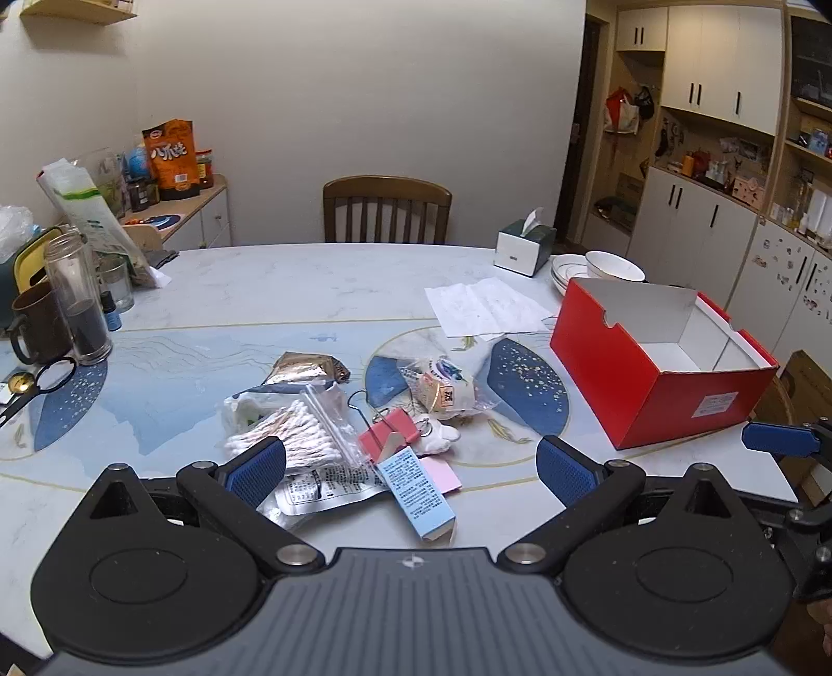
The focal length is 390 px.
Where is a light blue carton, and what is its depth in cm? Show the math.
Pixel: (416, 492)
Edges: (399, 506), (435, 483)
Apparent span = √((435 − 399)² + (506 − 483)²) = 43 px
True span ≈ 3.2 cm
Distance = focal length × true span / apparent span = 390 × 3.2 / 43 = 29.0 cm
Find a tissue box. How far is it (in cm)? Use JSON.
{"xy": [523, 249], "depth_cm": 71.7}
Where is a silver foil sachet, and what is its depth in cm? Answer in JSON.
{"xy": [317, 489], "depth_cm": 28.3}
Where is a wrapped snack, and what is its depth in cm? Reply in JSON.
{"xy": [442, 387], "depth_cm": 37.7}
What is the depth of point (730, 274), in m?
1.63
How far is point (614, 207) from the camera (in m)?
2.66
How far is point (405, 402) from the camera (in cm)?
42.5
